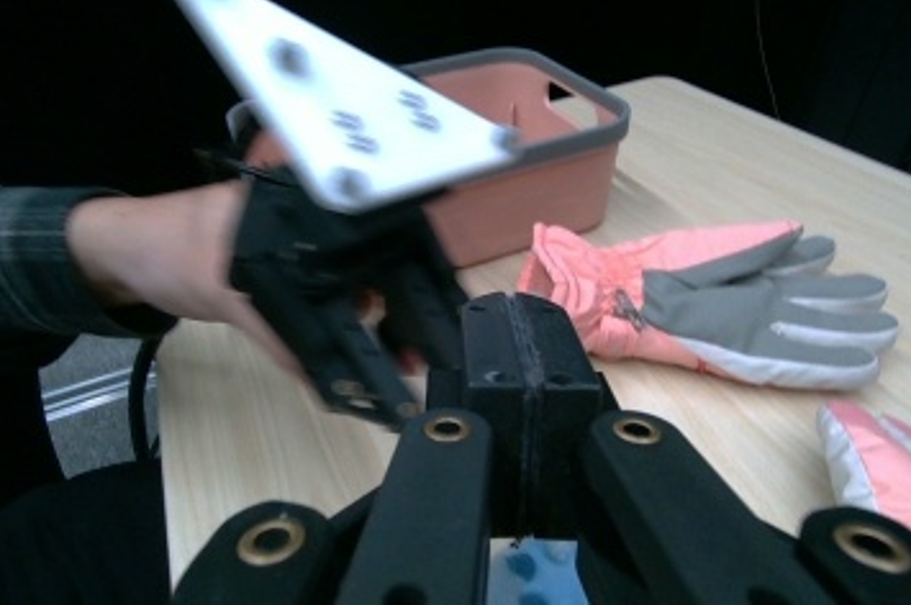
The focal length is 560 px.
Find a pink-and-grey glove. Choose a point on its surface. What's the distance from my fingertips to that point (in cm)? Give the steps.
Where the fingertips would meet: pixel (497, 329), depth ≈ 11.2 cm
Pink-and-grey glove: pixel (709, 298), depth ≈ 31.0 cm
Forward = object depth - fingertip depth = 31.0 - 11.2 = 19.8 cm
Right of the fingertips ≈ 13.4 cm
Down from the fingertips ≈ -0.6 cm
Total distance = √(forward² + right² + down²) = √(19.8² + 13.4² + (-0.6)²) = 23.9 cm
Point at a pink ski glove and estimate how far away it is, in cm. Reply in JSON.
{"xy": [896, 475], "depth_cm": 21.0}
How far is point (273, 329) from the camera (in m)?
0.182
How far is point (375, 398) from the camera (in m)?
0.180
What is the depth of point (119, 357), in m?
1.285
